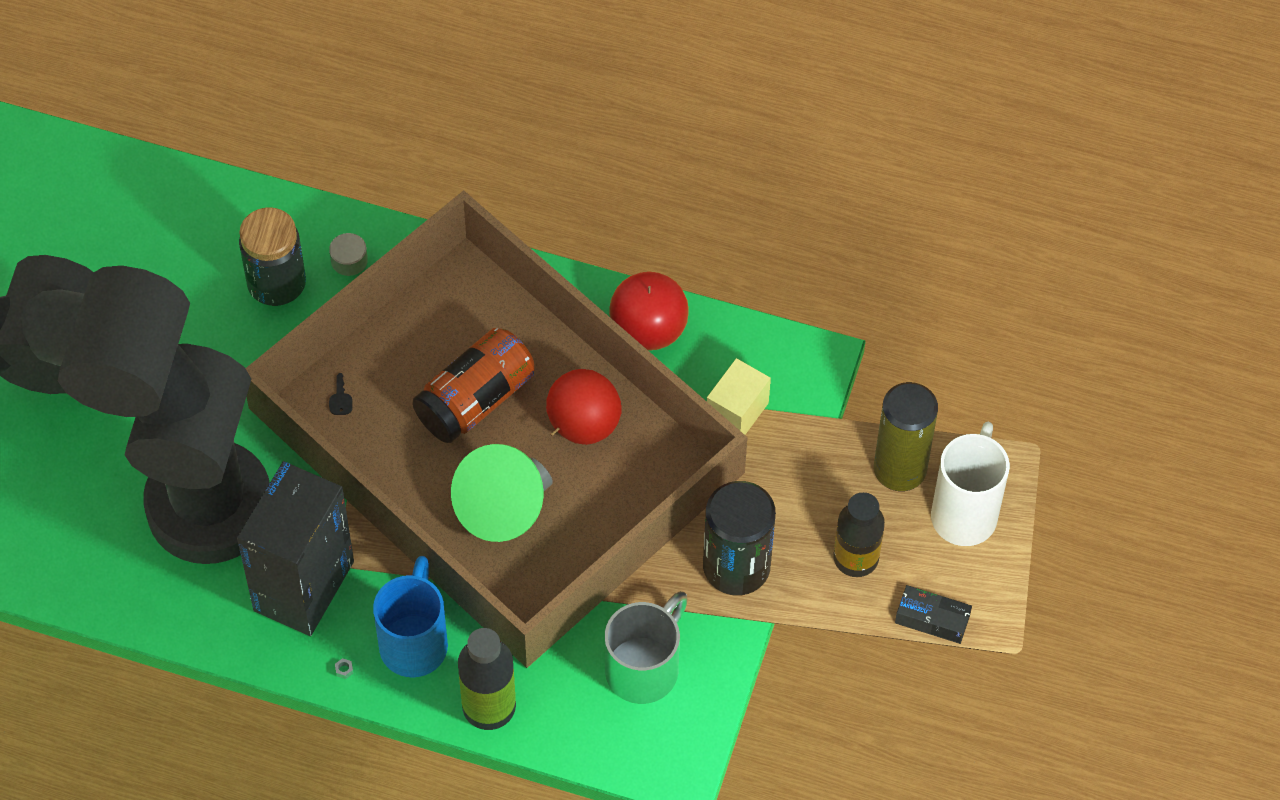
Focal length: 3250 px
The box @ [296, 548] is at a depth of 2.99 m.
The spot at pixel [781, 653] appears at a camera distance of 4.10 m.
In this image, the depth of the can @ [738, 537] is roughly 3.04 m.
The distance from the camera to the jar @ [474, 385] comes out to 3.19 m.
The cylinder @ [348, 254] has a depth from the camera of 3.31 m.
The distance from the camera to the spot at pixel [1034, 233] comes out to 4.41 m.
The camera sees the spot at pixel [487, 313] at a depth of 3.30 m.
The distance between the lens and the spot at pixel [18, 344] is 3.12 m.
